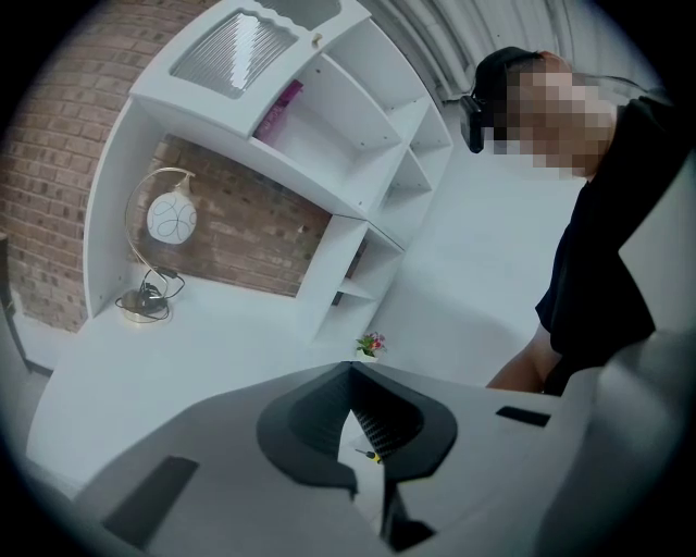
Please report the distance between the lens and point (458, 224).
The depth is 74.7cm.
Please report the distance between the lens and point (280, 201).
The depth is 62.0cm.
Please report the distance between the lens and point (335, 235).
The depth is 64.3cm.
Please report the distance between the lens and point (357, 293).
The depth is 65.1cm.
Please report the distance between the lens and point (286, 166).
The depth is 34.4cm.
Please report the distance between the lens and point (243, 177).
The depth is 49.5cm.
